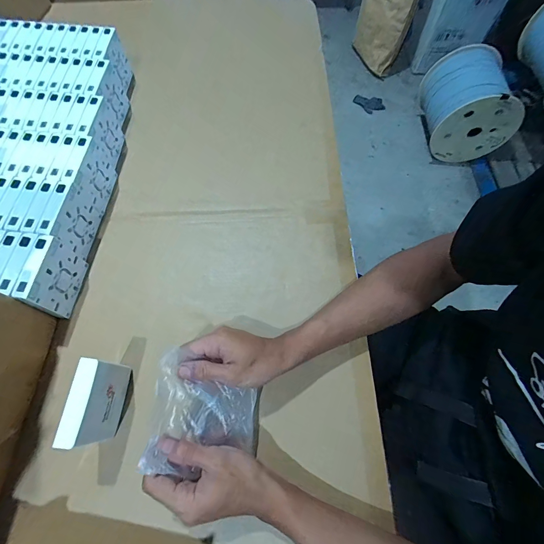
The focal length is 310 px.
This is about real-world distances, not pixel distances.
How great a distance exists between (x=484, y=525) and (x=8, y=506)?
0.545 metres

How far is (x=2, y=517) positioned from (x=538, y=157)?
1.944 metres

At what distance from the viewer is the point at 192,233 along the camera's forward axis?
50.7 cm

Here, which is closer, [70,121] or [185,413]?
[185,413]

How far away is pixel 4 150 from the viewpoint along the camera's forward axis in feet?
1.492

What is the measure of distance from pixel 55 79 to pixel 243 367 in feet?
1.842

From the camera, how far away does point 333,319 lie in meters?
0.383

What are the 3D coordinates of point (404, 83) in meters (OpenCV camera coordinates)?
(0.719, -1.023, 1.687)

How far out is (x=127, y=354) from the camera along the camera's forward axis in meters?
0.423

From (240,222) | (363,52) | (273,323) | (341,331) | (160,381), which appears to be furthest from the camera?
(363,52)

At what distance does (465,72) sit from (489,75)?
0.300 ft

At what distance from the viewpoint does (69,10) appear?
2.292 feet

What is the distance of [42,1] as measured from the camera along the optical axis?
0.687 meters

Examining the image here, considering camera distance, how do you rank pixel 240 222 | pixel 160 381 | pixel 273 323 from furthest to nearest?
1. pixel 240 222
2. pixel 273 323
3. pixel 160 381

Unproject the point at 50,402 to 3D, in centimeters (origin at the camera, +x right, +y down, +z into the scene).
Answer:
(-28.8, 17.1, 40.6)

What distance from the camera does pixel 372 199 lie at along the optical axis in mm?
1423

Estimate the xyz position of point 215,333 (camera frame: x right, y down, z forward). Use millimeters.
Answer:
(-65, 70, 357)

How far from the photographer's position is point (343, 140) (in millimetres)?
1539

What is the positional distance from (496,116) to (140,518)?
168.1 centimetres

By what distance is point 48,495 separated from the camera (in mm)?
358

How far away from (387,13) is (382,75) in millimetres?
281

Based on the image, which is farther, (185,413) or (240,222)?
(240,222)

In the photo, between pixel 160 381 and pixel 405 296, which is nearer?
pixel 160 381
